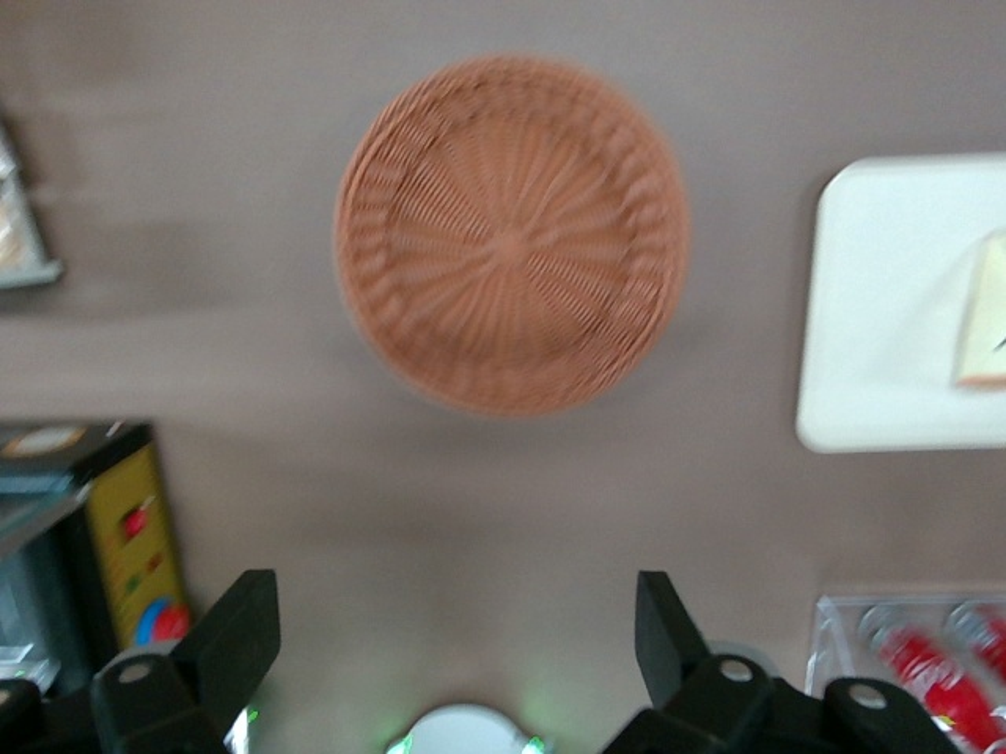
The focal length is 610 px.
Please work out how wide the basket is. 11.5 inches
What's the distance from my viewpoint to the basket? 21.4 inches
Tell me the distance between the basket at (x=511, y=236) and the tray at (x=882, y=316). 13.9 inches
